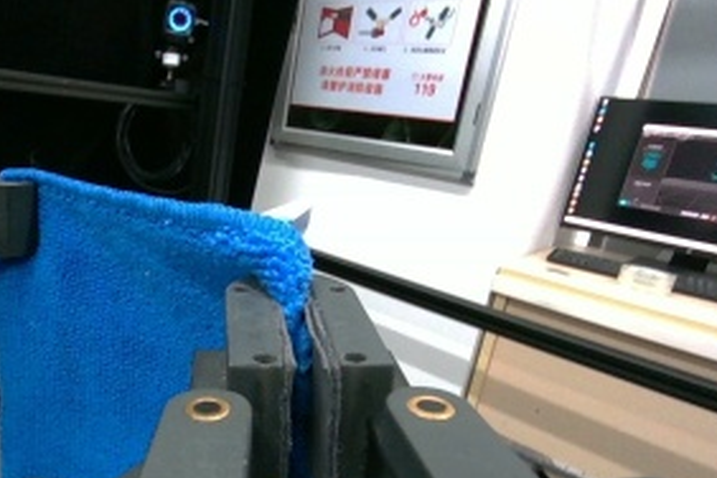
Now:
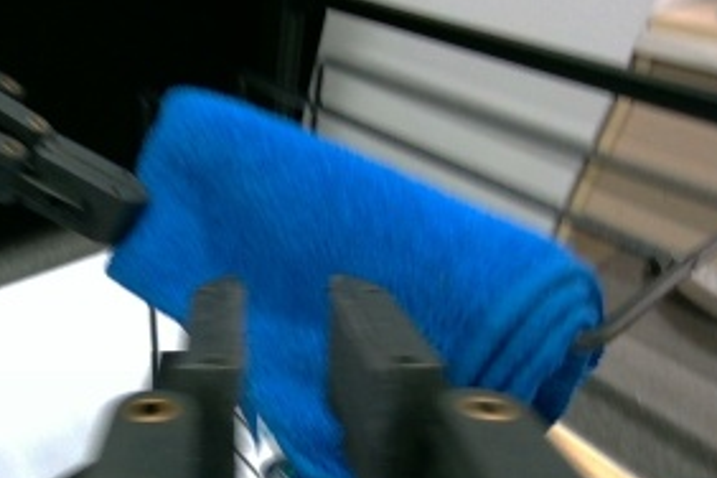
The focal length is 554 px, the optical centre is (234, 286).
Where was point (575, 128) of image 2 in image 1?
[456, 349]
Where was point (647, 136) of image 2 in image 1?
[513, 358]
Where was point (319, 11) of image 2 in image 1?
hidden
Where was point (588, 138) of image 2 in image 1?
[467, 358]
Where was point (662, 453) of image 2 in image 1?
out of view
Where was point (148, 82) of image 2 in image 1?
hidden
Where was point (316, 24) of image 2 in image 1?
hidden
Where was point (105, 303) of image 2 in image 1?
out of view
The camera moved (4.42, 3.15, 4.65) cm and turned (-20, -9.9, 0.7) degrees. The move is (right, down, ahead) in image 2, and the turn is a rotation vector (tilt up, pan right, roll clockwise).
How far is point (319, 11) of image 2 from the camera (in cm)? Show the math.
Match in image 1: hidden, so can't triangulate
Depth by eye ≈ 131.4 cm
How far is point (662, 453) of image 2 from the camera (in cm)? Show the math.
Match in image 1: out of view, so can't triangulate
Depth by eye ≈ 112.8 cm
